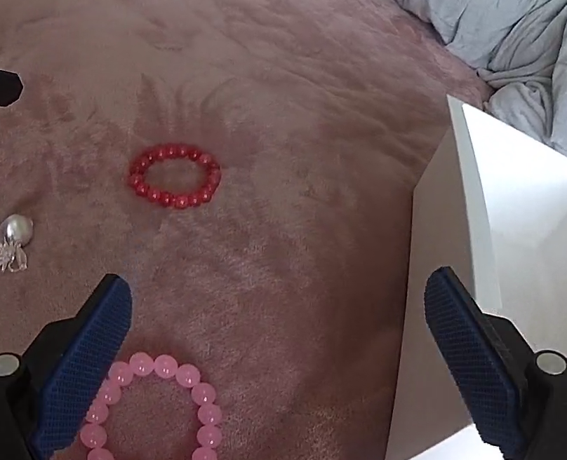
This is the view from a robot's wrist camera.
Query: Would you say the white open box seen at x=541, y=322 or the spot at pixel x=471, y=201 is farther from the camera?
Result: white open box seen at x=541, y=322
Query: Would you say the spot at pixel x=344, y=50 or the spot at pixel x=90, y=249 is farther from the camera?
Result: spot at pixel x=344, y=50
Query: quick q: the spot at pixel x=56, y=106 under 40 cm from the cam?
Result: yes
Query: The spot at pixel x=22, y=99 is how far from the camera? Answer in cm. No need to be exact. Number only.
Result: 29
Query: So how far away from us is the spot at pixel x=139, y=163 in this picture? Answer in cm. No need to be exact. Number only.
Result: 30
